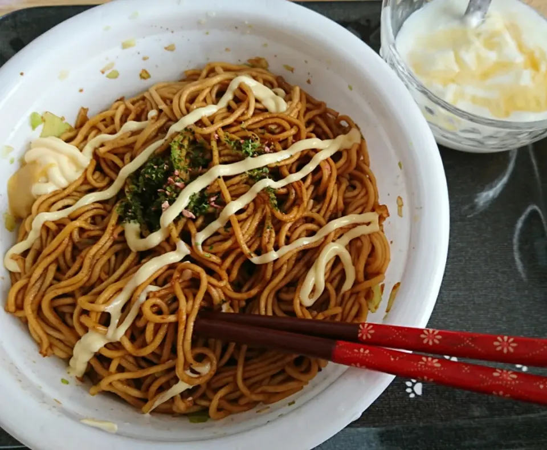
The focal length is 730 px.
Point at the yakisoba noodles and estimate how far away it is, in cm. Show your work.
Position in the image: (195, 236)
Edge pixels: (10, 311), (369, 165)
Size in pixels = √((369 - 10)² + (311 - 165)²) = 388 px
Real size ≈ 16.5 cm
Distance from the camera = focal length · real size / size in pixels = 730 · 16.5 / 388 = 31.0 cm
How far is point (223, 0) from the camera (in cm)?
32.8
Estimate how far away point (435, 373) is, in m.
0.250
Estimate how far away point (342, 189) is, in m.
0.327
